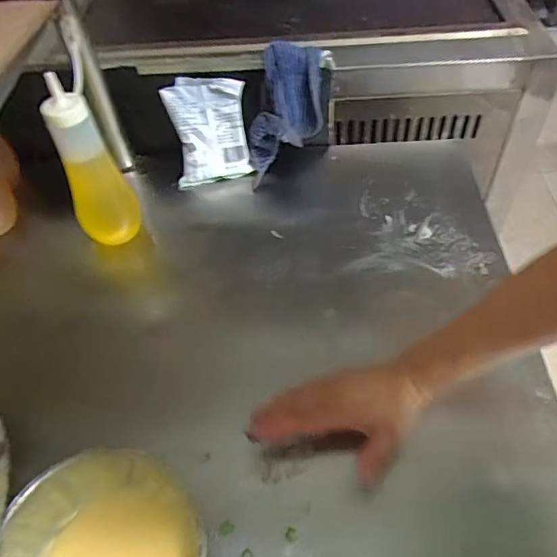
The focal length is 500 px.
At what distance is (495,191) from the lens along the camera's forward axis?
95.2cm

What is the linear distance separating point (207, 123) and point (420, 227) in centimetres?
32.8

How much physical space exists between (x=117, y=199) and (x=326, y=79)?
15.17 inches

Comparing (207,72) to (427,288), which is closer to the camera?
(427,288)

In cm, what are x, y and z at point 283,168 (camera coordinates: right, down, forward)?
(0.8, -17.5, 80.1)

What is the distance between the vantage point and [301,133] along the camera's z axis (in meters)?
0.69

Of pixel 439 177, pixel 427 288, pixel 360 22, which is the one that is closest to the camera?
pixel 427 288

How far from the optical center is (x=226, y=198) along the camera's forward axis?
30.54 inches

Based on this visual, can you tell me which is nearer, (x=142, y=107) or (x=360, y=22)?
(x=142, y=107)

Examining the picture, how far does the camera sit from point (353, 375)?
19.68 inches

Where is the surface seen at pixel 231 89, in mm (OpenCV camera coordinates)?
(-65, -261, 696)

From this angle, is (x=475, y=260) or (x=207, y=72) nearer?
(x=475, y=260)

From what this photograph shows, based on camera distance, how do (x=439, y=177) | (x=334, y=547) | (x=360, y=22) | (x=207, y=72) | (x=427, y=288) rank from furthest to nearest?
(x=360, y=22)
(x=439, y=177)
(x=207, y=72)
(x=427, y=288)
(x=334, y=547)

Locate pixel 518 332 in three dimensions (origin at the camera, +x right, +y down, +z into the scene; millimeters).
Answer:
(209, 47, 438)

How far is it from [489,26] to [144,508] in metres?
0.84

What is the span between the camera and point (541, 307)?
1.400 feet

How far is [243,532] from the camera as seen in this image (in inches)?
17.61

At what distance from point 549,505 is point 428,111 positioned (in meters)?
0.62

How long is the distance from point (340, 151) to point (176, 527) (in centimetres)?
58.2

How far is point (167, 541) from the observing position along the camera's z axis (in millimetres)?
419

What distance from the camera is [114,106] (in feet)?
2.42

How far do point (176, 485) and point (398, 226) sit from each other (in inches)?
16.50

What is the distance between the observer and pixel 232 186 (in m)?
0.76
